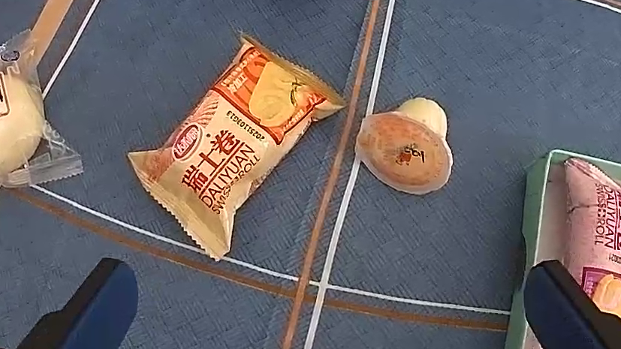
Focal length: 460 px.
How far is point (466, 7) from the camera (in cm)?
28.1
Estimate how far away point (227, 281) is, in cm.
20.7
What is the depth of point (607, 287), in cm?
16.7
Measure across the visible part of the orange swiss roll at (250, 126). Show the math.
Actual span ≈ 9.7 cm
Edges: (169, 213), (305, 69)
Apparent span = √((305 − 169)² + (213 − 69)²) = 198 px
